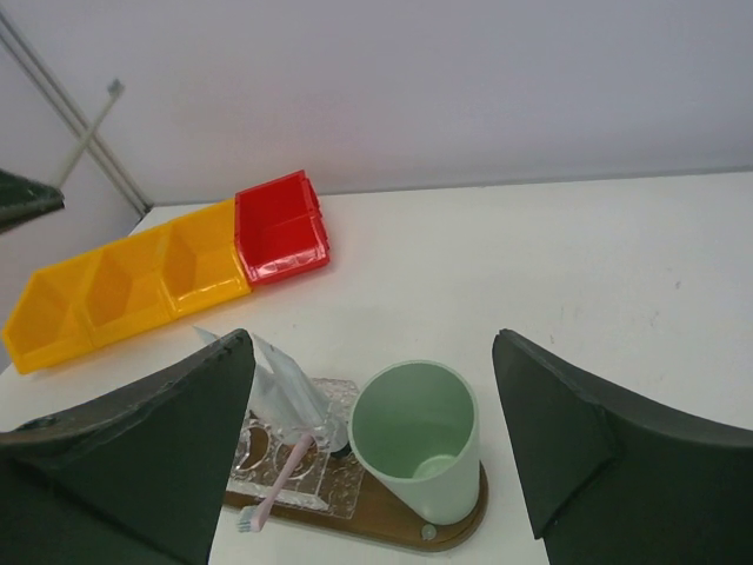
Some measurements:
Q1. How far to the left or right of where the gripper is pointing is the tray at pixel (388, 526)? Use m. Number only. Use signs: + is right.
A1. 0.010

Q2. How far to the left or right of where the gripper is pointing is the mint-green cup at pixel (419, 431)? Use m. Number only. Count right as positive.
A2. 0.035

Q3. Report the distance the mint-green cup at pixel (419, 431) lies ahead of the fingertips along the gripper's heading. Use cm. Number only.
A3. 6.5

